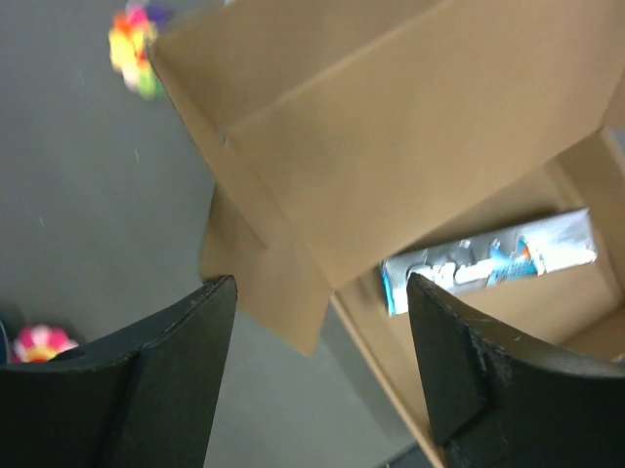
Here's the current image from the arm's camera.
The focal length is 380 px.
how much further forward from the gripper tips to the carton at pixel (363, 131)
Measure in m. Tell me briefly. Approximately 0.072 metres.
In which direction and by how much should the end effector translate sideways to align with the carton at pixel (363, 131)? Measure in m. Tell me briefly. Just about 0.020 metres right.
